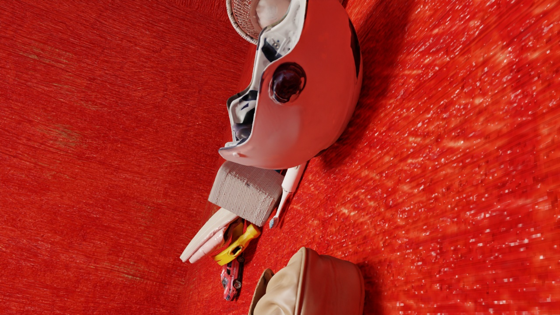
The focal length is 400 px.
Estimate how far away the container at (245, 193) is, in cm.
75.0
